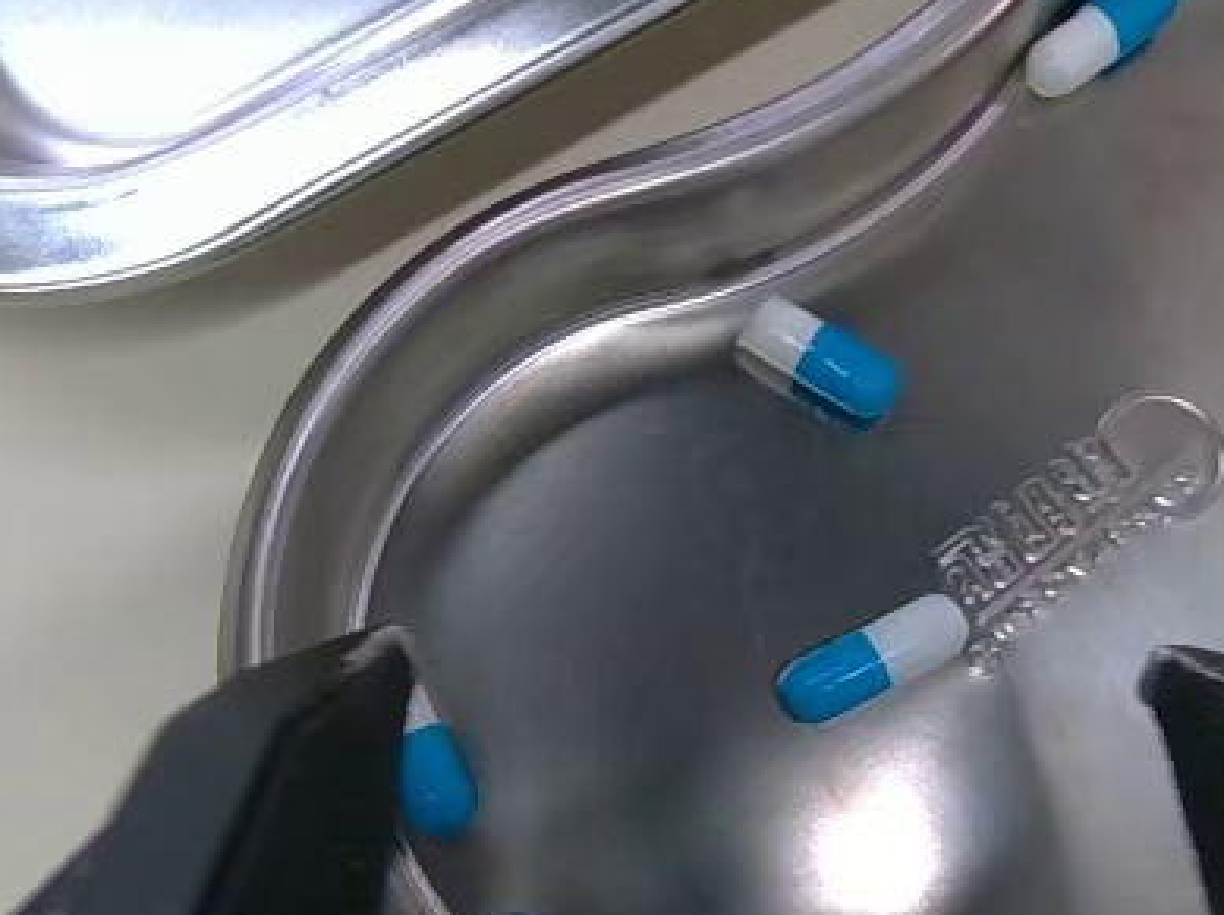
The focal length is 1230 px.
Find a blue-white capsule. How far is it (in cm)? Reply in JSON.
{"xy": [794, 350], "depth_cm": 13.8}
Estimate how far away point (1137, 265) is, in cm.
14.2
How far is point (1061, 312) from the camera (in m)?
0.141
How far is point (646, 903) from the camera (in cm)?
12.9
